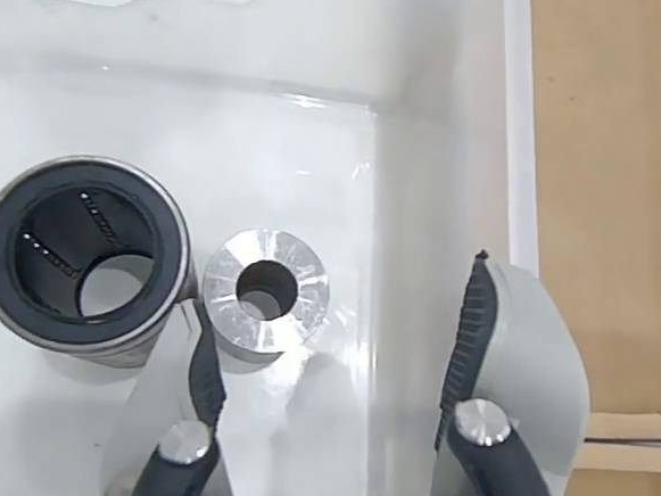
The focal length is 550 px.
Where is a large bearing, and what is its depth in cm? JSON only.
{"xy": [76, 231], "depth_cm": 16.3}
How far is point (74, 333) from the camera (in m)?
0.134
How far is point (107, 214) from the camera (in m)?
0.159
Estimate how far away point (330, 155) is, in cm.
23.2
